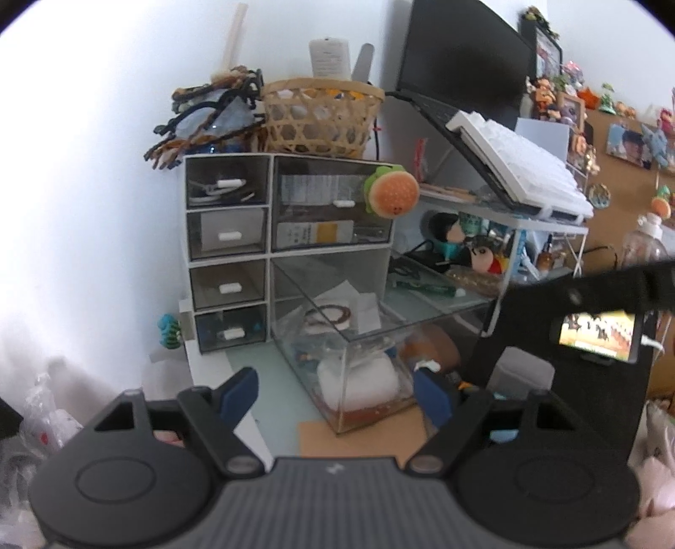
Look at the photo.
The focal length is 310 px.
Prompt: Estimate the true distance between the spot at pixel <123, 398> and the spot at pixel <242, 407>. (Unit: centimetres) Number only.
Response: 4.9

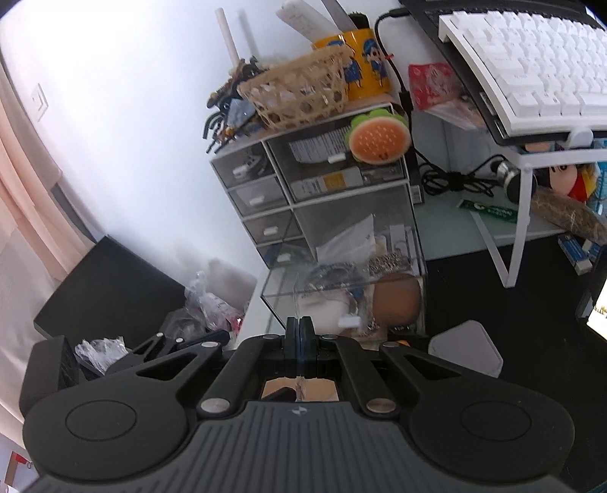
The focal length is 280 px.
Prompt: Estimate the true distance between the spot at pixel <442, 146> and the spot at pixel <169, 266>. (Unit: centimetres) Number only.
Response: 72.2

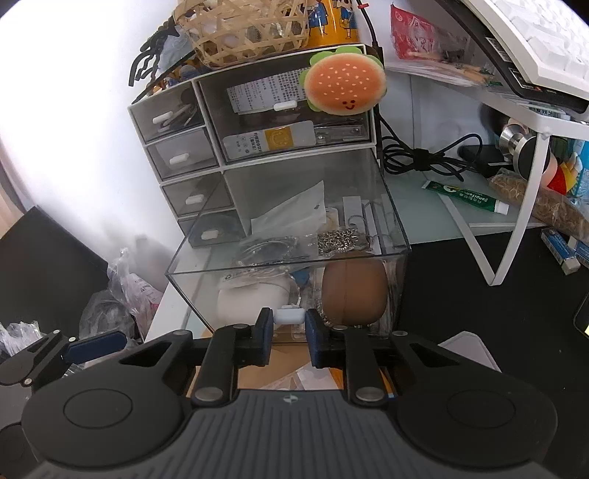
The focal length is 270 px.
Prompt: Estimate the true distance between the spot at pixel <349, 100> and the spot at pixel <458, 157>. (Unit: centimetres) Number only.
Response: 29.1

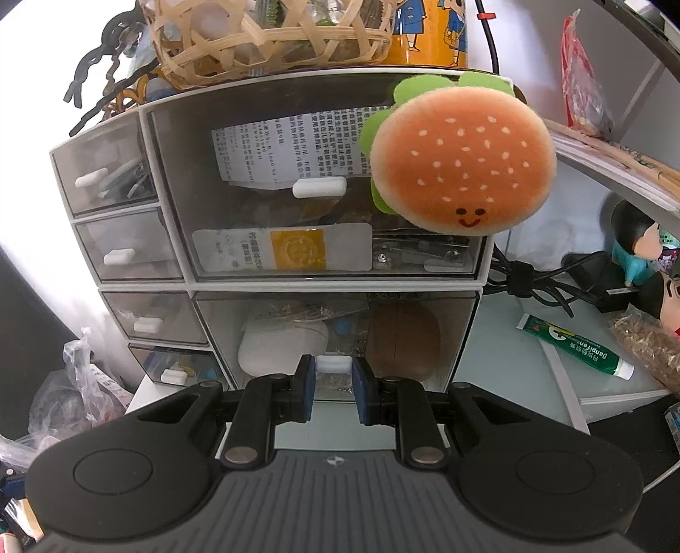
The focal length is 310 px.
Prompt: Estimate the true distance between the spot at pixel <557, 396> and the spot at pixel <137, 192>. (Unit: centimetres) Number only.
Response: 29.0

